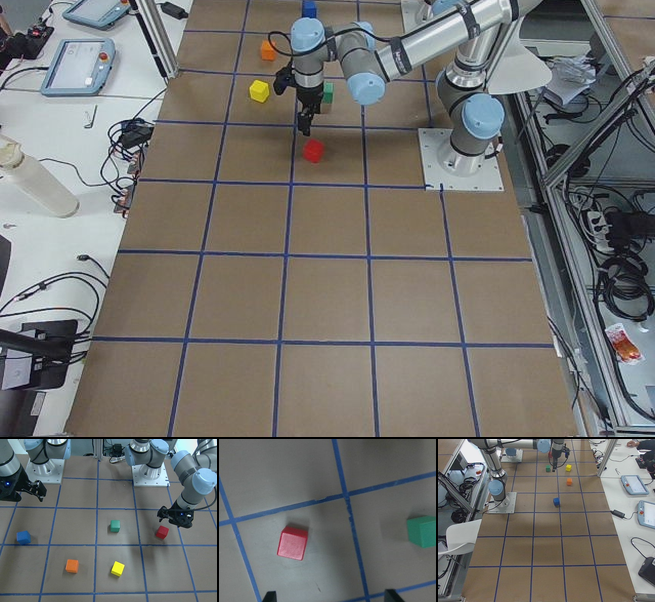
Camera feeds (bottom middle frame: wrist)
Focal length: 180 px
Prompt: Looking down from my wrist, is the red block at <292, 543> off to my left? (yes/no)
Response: yes

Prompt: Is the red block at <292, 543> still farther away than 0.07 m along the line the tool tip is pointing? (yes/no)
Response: yes

